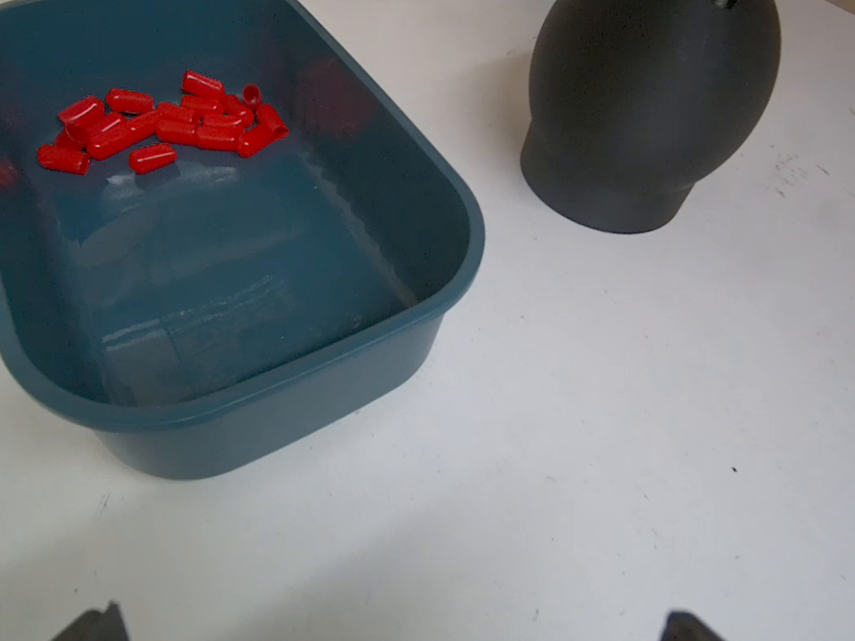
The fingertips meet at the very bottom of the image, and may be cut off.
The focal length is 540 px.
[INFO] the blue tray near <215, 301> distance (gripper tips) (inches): 7.3
